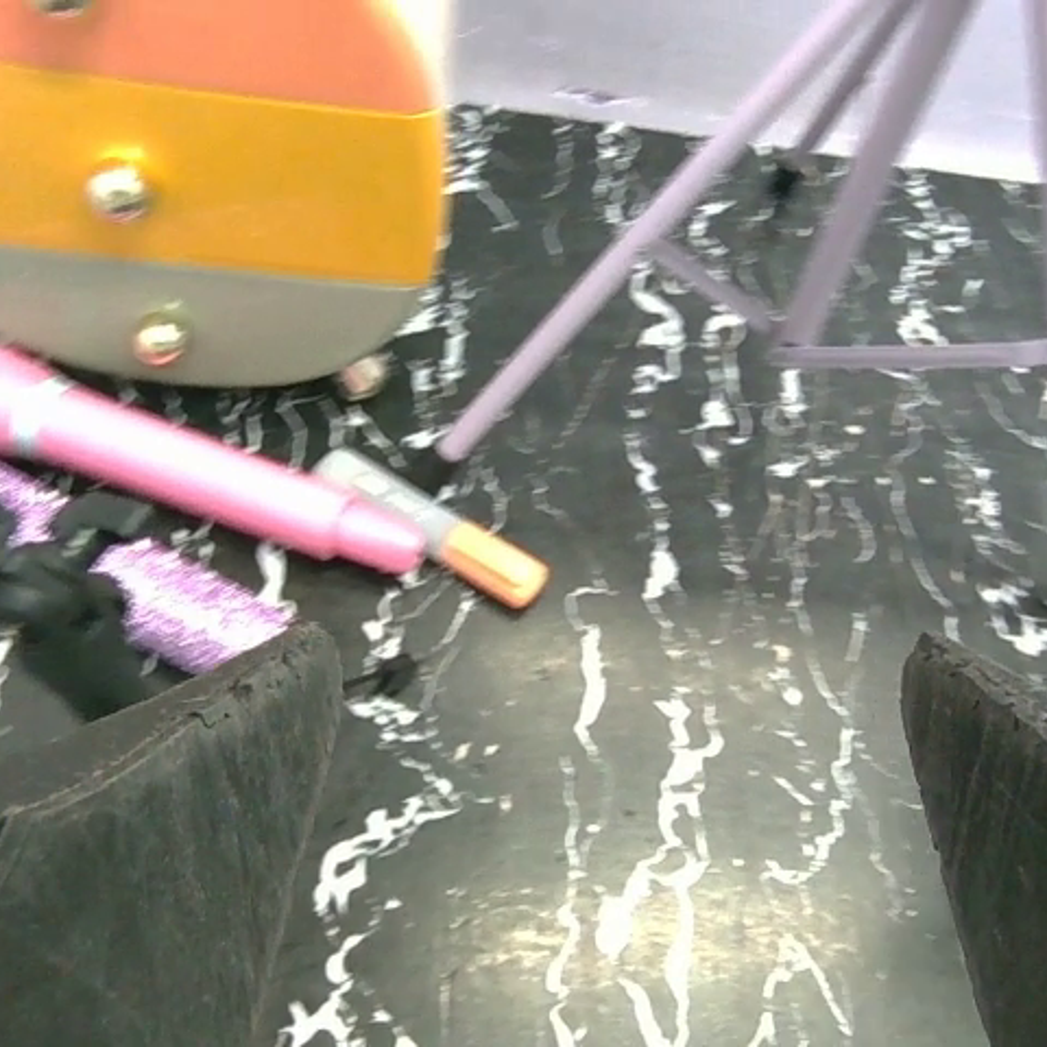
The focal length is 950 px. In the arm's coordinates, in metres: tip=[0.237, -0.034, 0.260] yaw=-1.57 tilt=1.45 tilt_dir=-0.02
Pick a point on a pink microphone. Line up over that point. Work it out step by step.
Pink microphone: at (29, 415)
Where the gripper would land: (495, 933)
Error right in the image ≈ -0.213 m
Error up in the image ≈ 0.189 m
Image right, in the arm's axes = (cos(yaw), sin(yaw)) = (cos(-1.57), sin(-1.57)) = (0.001, -1.000)
Image up, in the arm's axes = (-sin(yaw), cos(yaw)) = (1.000, 0.001)
Move = error right × image right + error up × image up = -0.213 × (0.001, -1.000) + 0.189 × (1.000, 0.001) = (0.189, 0.213) m
Target = tip + move = (0.237, -0.034) + (0.189, 0.213) = (0.426, 0.179) m
Distance to move = √(0.189² + 0.213²) = 0.285 m
Lined up already (within 0.02 m)? 0.285 ≥ 0.02, so no
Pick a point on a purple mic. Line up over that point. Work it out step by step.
Purple mic: at (197, 620)
Where the gripper would land: (495, 933)
Error right in the image ≈ -0.125 m
Error up in the image ≈ 0.102 m
Image right, in the arm's axes = (cos(yaw), sin(yaw)) = (cos(-1.57), sin(-1.57)) = (0.001, -1.000)
Image up, in the arm's axes = (-sin(yaw), cos(yaw)) = (1.000, 0.001)
Move = error right × image right + error up × image up = -0.125 × (0.001, -1.000) + 0.102 × (1.000, 0.001) = (0.102, 0.125) m
Target = tip + move = (0.237, -0.034) + (0.102, 0.125) = (0.339, 0.091) m
Distance to move = √(0.102² + 0.125²) = 0.161 m
Lined up already (within 0.02 m)? 0.161 ≥ 0.02, so no
